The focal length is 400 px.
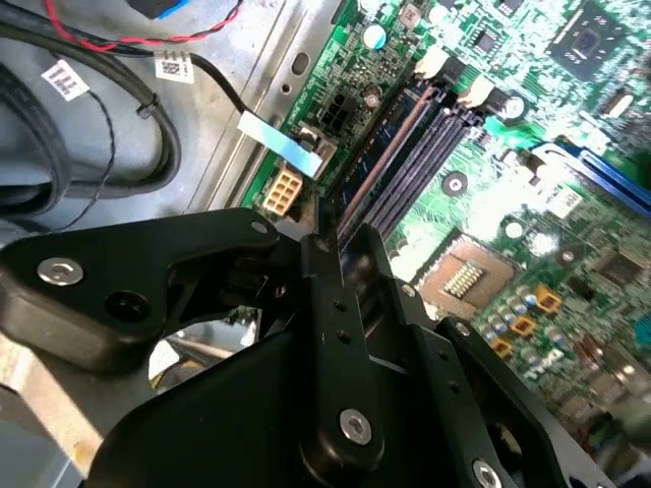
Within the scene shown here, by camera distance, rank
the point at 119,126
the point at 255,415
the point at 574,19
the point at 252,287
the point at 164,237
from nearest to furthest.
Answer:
the point at 255,415 < the point at 164,237 < the point at 252,287 < the point at 574,19 < the point at 119,126

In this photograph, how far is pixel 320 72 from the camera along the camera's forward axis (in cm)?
16.1

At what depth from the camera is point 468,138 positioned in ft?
0.573

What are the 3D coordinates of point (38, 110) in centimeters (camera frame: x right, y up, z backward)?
(-10.7, 5.0, -14.8)

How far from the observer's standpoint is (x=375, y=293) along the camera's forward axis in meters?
0.123

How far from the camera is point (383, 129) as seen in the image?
0.507 ft

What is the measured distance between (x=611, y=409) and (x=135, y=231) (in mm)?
283

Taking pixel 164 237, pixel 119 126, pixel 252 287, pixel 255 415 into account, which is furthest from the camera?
pixel 119 126

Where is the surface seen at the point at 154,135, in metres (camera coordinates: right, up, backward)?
(-0.080, 0.050, -0.187)

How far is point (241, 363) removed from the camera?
0.074m

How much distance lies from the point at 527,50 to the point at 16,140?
22.4 cm

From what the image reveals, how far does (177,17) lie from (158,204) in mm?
87

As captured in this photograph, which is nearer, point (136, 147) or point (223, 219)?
point (223, 219)

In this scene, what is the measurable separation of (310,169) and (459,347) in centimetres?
8.6

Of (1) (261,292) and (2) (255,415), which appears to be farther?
(1) (261,292)

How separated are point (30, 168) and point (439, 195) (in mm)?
193

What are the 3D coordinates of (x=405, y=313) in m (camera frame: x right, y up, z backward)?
(0.022, -0.019, -0.109)

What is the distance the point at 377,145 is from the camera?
153 mm

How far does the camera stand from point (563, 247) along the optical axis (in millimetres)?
202

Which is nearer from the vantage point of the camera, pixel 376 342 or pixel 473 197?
pixel 376 342

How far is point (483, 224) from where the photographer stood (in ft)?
0.640

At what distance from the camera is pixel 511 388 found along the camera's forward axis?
0.097 meters

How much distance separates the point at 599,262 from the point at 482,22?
136mm
